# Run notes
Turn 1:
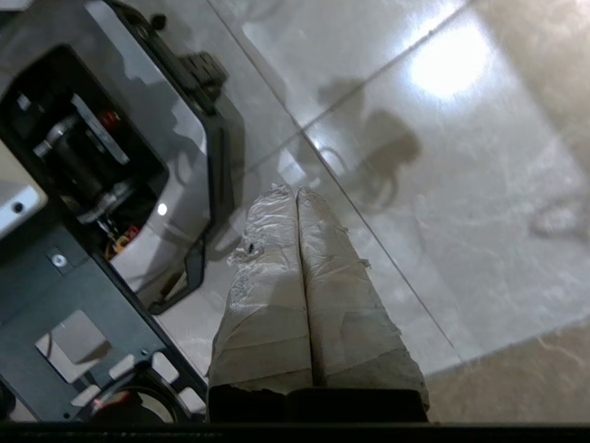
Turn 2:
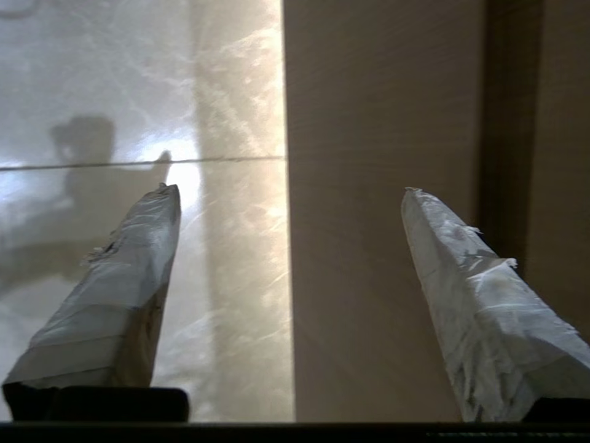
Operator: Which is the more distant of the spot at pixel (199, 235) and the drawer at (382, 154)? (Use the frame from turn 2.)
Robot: the spot at pixel (199, 235)
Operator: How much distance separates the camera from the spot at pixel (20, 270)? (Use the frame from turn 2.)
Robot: 22 inches
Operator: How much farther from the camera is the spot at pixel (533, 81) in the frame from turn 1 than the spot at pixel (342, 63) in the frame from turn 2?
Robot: 13 inches
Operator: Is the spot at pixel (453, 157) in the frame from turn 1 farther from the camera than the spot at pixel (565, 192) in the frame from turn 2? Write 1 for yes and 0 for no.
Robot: 1
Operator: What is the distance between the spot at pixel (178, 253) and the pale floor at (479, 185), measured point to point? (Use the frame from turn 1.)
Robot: 21 inches
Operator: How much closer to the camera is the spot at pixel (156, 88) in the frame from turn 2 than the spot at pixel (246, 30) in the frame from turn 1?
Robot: 6 inches
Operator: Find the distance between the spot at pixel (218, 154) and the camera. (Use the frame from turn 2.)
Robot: 25 inches
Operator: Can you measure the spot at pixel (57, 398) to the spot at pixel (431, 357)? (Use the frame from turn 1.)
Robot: 29 inches
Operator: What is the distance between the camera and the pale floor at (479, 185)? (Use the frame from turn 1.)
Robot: 29 inches
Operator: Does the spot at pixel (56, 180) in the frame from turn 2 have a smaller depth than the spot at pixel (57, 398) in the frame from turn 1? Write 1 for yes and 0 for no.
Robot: 0
